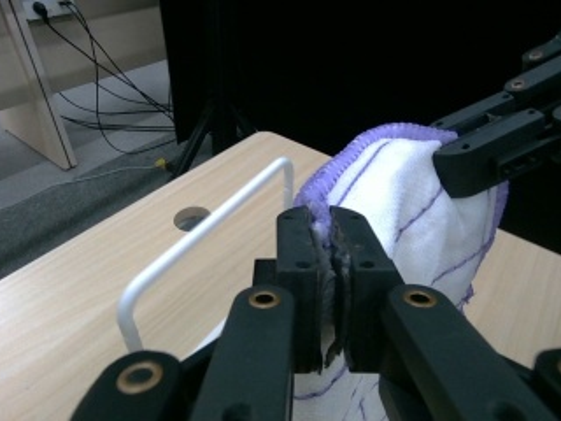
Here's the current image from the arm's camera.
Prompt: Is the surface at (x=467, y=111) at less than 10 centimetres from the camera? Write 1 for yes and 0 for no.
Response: 0

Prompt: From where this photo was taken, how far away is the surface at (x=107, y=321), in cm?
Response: Its depth is about 38.1 centimetres.

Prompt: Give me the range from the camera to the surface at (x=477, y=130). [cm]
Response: Maybe 14.2 centimetres.

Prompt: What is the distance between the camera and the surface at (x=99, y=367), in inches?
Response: Close to 13.6 inches.

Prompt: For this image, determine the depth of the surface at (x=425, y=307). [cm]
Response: It's about 6.6 centimetres away.

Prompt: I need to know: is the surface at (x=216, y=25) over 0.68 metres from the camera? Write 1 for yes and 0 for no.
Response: 1

